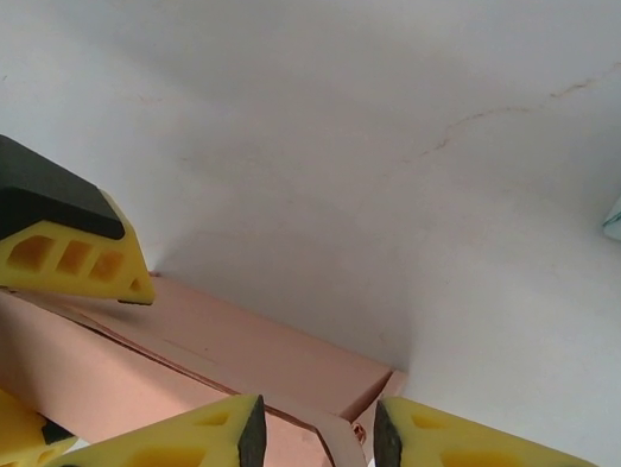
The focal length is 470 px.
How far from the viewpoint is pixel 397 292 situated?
224 millimetres

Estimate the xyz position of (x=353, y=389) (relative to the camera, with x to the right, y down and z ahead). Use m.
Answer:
(0.015, 0.056, 0.165)

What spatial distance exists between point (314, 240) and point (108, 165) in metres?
0.14

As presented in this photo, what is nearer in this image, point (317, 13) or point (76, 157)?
point (317, 13)

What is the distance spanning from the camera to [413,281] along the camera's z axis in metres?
0.22

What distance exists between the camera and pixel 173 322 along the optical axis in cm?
17.9

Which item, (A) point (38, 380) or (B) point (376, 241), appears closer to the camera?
(A) point (38, 380)

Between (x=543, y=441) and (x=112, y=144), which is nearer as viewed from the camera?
(x=543, y=441)

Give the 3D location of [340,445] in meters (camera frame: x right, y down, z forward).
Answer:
(0.008, 0.054, 0.117)

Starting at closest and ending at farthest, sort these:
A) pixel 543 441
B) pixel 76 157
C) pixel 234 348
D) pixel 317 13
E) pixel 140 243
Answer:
1. pixel 234 348
2. pixel 543 441
3. pixel 317 13
4. pixel 140 243
5. pixel 76 157

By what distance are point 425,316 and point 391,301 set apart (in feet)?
0.06

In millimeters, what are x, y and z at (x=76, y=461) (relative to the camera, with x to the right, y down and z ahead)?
(-33, 32, 64)

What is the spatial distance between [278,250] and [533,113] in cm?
13.9

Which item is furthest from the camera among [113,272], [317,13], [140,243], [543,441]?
[140,243]

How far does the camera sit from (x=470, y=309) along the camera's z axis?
0.21 metres

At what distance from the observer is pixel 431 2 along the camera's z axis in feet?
0.77

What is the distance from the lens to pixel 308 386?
15.4cm

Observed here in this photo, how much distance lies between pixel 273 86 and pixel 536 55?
0.432ft

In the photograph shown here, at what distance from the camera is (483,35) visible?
0.23m

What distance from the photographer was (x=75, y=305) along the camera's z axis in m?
0.15

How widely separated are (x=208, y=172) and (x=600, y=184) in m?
0.20

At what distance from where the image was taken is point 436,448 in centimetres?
6.9

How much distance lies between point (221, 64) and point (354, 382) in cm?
19.3
